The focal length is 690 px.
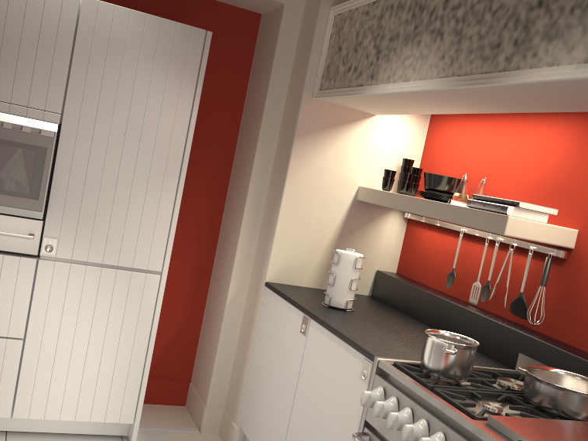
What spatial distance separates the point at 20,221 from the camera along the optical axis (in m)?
3.37

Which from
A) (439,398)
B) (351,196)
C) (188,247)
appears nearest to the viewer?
(439,398)

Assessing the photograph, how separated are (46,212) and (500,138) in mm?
2382

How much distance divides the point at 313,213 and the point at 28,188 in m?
1.53

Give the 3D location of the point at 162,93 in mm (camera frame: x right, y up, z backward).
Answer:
(-668, 647, -3524)

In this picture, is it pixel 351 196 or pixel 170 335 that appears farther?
pixel 170 335

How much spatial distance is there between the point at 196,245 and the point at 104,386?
3.81 feet

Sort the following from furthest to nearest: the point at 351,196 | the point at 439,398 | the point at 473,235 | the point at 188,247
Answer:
the point at 188,247
the point at 351,196
the point at 473,235
the point at 439,398

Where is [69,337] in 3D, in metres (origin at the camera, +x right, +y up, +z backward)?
(-1.16, -0.60, -3.52)

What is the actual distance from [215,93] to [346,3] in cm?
112

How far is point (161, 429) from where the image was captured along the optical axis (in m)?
4.04

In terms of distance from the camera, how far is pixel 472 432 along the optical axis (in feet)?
6.70

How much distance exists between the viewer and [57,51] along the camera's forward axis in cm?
332

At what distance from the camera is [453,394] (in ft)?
7.55

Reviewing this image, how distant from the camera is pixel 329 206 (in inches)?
157

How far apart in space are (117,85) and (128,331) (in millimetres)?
1272

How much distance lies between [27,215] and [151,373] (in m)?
1.54

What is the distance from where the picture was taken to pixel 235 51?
4.37 m

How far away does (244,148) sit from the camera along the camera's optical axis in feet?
14.0

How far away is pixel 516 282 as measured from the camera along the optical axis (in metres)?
3.19

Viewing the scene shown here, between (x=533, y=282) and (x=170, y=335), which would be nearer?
(x=533, y=282)

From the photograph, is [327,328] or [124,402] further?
[124,402]

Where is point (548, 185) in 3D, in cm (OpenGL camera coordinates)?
(115, 16, -310)
